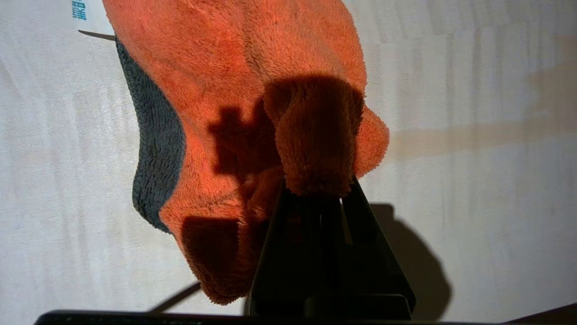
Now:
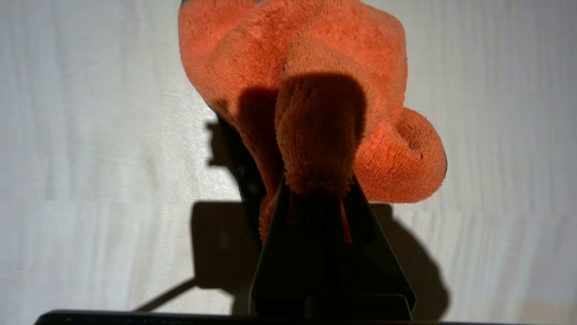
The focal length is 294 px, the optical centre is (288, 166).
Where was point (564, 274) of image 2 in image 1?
[446, 113]
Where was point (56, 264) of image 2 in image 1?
out of view
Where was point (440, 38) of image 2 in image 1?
out of view
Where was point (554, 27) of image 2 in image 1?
out of view
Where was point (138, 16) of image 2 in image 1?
out of view
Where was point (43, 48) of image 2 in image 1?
out of view
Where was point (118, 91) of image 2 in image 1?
out of view
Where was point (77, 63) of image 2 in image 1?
out of view
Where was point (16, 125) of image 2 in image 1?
out of view
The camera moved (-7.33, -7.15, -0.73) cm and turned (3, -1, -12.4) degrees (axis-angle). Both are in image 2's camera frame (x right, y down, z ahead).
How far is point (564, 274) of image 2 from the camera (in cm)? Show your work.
Same point in image 1: (446, 113)
Lens distortion: small
With the camera's turn undone = (446, 113) rotated by (-3, 1, 12.4) degrees = (458, 164)
Shift in y = 164 - 274 = -110 px
Pixels from centre = 164 - 166 = -2 px
Depth = (focal length * move down - pixels from centre * move ahead) / shift = (294 * (-7.15) - (-2) * (-0.73)) / (-110) = (-2102.1 - 1.46) / (-110) = -2103.56 / (-110) = 19.1 cm
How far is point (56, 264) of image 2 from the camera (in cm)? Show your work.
Same point in image 1: out of view, so can't triangulate
Estimated depth ≈ 15.5 cm
